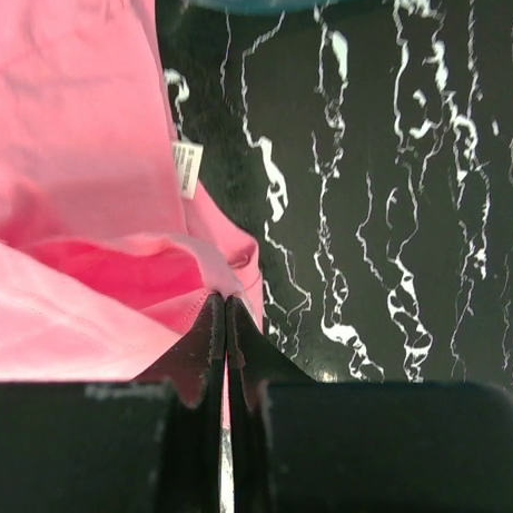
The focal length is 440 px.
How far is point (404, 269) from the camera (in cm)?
32.0
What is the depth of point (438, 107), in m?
0.287
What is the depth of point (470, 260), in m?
0.335
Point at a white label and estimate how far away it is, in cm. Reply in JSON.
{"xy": [187, 151], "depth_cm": 24.6}
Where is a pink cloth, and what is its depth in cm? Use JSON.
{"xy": [41, 252], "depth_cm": 21.7}
